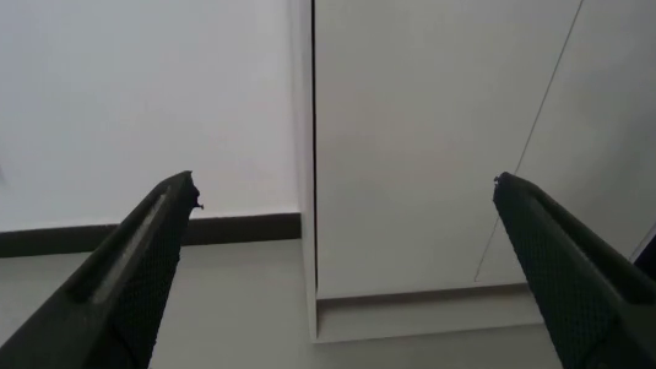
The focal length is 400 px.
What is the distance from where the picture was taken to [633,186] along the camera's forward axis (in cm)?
52.1

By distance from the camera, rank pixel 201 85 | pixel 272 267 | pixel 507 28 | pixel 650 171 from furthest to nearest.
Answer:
pixel 272 267
pixel 201 85
pixel 650 171
pixel 507 28

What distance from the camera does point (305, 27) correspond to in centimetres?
34.5

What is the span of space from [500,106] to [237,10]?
15.12 inches

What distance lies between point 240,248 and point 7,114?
44.9 centimetres

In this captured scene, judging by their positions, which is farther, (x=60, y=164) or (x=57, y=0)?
(x=60, y=164)

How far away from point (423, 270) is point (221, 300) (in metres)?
0.373

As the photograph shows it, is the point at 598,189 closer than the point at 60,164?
Yes

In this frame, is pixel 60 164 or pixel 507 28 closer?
pixel 507 28

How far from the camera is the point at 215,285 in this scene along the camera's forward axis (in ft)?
2.437

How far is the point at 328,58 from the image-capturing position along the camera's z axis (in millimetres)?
366

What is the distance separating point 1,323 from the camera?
668 millimetres

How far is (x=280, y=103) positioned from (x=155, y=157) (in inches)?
9.44

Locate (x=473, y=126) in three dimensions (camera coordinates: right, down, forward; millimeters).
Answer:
(155, -61, 434)

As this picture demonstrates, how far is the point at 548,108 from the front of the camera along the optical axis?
433 millimetres

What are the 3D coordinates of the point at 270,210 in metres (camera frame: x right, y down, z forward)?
(-0.114, 0.051, 0.787)

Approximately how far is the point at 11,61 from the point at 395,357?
749 mm

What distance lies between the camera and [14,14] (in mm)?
541

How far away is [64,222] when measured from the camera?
73.6cm

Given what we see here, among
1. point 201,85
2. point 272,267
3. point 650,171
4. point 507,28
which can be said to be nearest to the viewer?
point 507,28

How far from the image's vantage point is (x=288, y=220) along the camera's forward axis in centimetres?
79.8

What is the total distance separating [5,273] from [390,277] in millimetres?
728

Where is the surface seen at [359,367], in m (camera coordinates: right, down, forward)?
(0.052, 0.301, 0.648)
